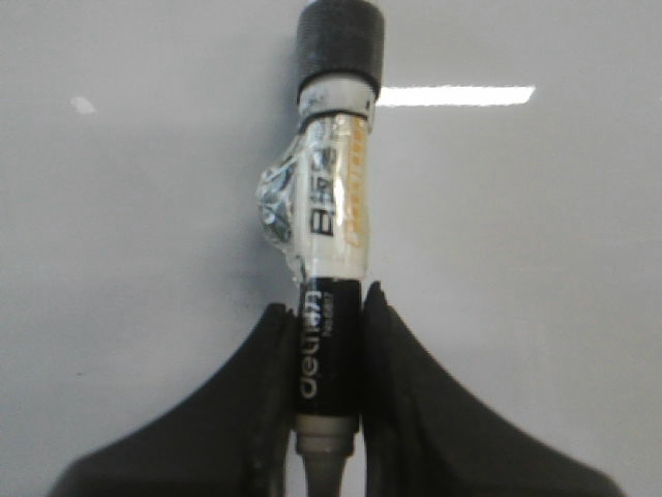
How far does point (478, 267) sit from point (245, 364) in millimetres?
97

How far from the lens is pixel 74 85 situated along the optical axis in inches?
5.92

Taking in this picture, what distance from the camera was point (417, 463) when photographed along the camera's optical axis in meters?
0.071

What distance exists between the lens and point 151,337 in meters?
0.166

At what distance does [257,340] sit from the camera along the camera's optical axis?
103 mm

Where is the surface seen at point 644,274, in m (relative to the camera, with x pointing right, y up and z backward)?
(0.102, -0.016, -0.166)

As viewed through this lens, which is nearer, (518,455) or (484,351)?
(518,455)

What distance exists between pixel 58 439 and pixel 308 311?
11.5 centimetres

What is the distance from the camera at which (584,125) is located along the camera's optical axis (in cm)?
15.7

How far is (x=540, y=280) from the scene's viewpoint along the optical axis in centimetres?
16.5

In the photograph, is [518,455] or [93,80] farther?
[93,80]

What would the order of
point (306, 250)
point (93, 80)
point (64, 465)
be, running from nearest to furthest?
point (306, 250) < point (93, 80) < point (64, 465)

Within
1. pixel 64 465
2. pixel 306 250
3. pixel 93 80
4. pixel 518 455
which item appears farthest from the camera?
pixel 64 465

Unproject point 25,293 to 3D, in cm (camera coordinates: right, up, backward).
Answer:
(-9.7, -2.2, -16.2)

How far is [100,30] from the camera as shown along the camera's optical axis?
148 mm

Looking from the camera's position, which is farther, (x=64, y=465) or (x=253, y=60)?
(x=64, y=465)

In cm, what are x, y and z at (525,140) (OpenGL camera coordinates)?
(6.0, 2.6, -15.7)

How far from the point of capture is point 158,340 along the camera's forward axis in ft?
0.545

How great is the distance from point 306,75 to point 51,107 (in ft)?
0.265

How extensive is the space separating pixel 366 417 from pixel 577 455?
0.362 ft

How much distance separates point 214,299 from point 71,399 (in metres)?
0.059

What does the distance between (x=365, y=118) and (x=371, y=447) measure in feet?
0.248

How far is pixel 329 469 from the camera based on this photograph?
0.108 metres
